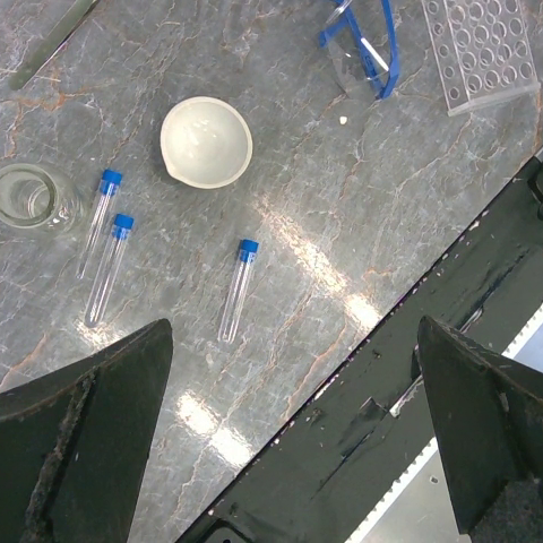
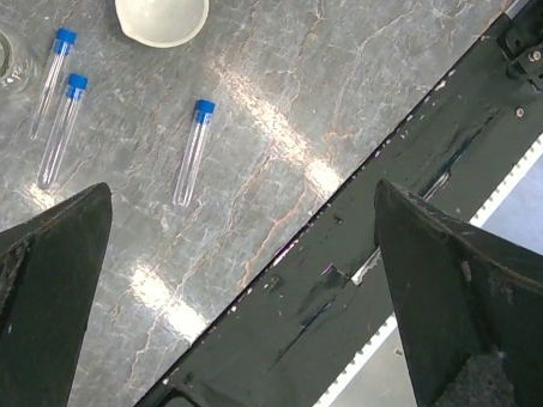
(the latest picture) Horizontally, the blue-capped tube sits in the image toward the left.
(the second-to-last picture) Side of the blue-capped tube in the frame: left.
